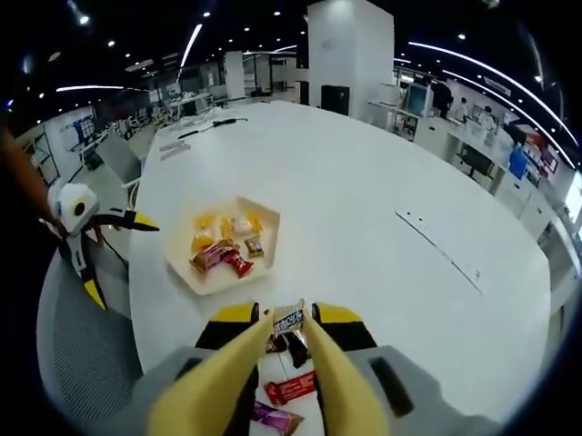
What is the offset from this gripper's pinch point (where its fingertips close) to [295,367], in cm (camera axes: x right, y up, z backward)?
(-0.2, -13.1, -6.2)

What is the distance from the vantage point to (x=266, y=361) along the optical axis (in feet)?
0.645

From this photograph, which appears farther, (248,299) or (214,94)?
(214,94)

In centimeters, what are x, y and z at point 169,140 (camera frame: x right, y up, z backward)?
(-67.8, 46.0, -87.9)

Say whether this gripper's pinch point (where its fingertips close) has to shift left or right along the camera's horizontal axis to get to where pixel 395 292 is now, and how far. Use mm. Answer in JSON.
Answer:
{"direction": "right", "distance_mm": 161}

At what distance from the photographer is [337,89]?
84.70 inches

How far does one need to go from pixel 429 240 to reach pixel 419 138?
2.071 metres

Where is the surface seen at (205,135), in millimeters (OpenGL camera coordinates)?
(-426, 436, -854)

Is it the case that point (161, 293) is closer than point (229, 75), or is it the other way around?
point (161, 293)

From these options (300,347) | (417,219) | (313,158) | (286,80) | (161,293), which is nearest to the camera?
(300,347)

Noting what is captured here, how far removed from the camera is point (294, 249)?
33.3 centimetres

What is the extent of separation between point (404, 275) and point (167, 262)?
1.413 ft

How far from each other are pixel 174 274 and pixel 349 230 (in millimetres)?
341

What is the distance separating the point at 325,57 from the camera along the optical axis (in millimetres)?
2157

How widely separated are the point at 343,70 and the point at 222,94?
4365 mm

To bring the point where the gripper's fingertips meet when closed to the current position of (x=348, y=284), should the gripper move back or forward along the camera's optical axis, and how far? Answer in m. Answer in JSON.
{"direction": "forward", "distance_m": 0.149}

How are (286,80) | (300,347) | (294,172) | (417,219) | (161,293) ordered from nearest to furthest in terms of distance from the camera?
(300,347) < (161,293) < (417,219) < (294,172) < (286,80)

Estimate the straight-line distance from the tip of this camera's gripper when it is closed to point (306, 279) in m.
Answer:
0.165

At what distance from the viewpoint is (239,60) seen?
167.72 inches

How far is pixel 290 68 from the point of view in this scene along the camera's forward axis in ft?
15.787

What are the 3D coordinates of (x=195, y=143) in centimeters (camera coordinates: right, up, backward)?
(-42.9, 35.7, -77.3)

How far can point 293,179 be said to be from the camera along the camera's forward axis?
1.630 ft

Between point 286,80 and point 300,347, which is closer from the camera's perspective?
point 300,347

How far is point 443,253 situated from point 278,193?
402mm

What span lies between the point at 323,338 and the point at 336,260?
25.7 centimetres

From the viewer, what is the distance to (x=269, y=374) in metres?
0.182

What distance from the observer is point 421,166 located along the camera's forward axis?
1.908 feet
